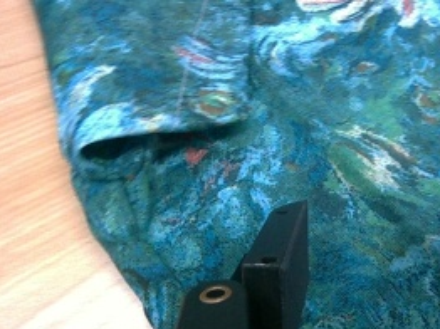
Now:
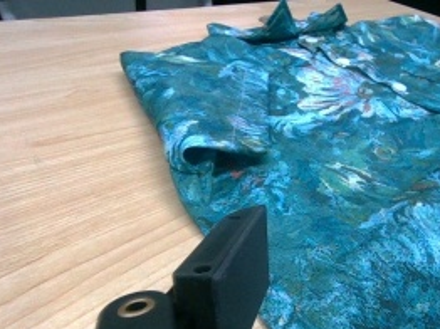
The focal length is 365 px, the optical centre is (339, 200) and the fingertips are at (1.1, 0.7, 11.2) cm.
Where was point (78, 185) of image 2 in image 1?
out of view
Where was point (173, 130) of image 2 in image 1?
[69, 90]
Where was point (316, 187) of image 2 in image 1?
[323, 179]
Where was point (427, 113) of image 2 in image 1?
out of view
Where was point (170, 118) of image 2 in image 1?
[66, 58]
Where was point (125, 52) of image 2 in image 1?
out of view
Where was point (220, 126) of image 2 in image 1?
[159, 73]
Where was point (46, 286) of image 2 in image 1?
out of view
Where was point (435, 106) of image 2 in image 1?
out of view
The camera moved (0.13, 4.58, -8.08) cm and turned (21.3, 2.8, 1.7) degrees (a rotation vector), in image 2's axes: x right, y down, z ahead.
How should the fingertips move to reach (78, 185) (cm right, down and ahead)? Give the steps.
Same point in image 1: out of view, so can't triangulate
Depth by eye ≈ 17.9 cm
Right of the camera ≈ -13.0 cm
Down from the camera ≈ -0.8 cm
Offset = (right, down, depth) − fingertips = (-13.0, -0.8, 17.9) − (1.1, 0.7, 11.2) = (-14.1, -1.5, 6.7) cm
Would closing now pinch that exact spot? no
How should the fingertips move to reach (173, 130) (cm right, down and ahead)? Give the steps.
Same point in image 1: (69, 90)
Lens distortion: small
With the camera's turn undone = (69, 90) rotated by (-21.3, -2.8, -1.7) degrees = (50, 236)
Parallax in x = 50 − 173 = -123 px
Pixels from centre = 50 − 339 = -289 px
Depth = (focal length × move right − pixels from centre × move ahead) / parallax = (365 × 0.13 − (-289) × (-8.08)) / (-123) = (47.45 − 2335.12) / (-123) = -2287.67 / (-123) = 18.6 cm
Right of the camera = (x − centre x) × depth / focal length = (173 − 339) × 18.6 / 365 = -8.5 cm
Down from the camera = (y − centre y) × depth / focal length = (130 − 200) × 18.6 / 365 = -3.6 cm
Offset = (right, down, depth) − fingertips = (-8.5, -3.6, 18.6) − (1.1, 0.7, 11.2) = (-9.6, -4.3, 7.4) cm
Would closing now pinch that exact spot? no
